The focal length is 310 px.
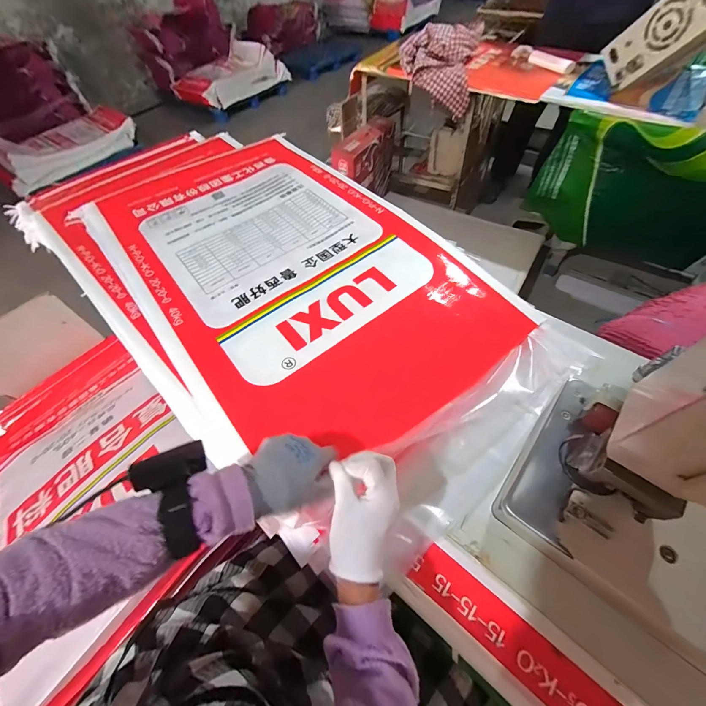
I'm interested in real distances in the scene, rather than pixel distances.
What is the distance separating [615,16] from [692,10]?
687 mm

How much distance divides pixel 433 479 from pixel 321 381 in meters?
0.223

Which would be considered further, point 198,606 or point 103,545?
point 198,606

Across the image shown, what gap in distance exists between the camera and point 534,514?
38.2cm

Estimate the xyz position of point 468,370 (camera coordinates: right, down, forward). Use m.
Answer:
(0.191, 0.028, 0.519)

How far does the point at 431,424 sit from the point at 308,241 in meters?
0.459

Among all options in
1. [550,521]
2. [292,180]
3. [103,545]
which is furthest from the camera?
[292,180]

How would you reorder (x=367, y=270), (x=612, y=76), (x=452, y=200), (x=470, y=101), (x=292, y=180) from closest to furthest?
1. (x=367, y=270)
2. (x=292, y=180)
3. (x=612, y=76)
4. (x=470, y=101)
5. (x=452, y=200)

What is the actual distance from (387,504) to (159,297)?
1.832 ft

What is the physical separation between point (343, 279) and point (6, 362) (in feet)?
3.315

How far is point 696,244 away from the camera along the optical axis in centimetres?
119.8

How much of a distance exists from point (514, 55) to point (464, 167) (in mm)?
419

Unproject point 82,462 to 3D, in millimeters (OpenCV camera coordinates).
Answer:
(-617, 250, 714)

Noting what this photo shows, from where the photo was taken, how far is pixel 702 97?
1015mm

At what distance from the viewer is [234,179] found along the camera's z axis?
825 mm

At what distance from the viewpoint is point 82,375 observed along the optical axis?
99.1cm

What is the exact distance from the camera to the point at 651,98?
1.060 m

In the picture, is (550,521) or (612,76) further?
(612,76)

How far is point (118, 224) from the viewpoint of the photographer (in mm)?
721

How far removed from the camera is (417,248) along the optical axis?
2.106 feet

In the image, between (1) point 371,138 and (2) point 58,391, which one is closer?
(2) point 58,391

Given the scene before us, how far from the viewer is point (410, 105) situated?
1.818 m

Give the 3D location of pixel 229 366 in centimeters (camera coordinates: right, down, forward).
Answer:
(-20.3, 2.2, 51.4)
